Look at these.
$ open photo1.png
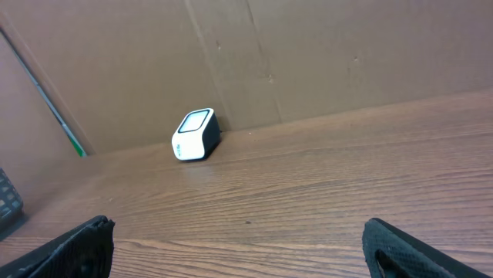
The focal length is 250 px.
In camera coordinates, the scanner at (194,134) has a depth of 58.2 centimetres.
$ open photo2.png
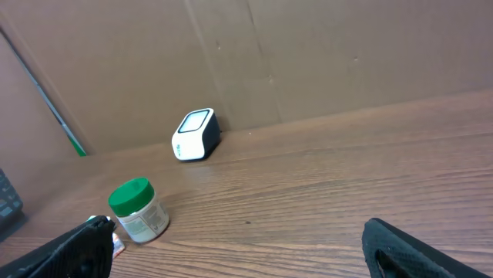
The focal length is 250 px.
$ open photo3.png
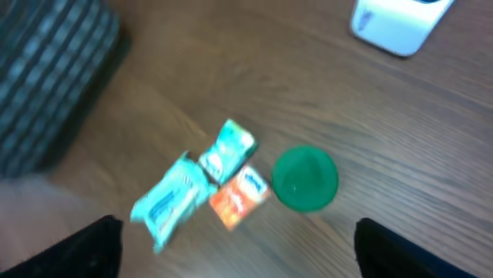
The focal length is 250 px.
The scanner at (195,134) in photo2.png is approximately 12.7 centimetres in width.
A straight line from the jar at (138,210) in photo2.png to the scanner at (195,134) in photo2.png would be 24.4 centimetres long.
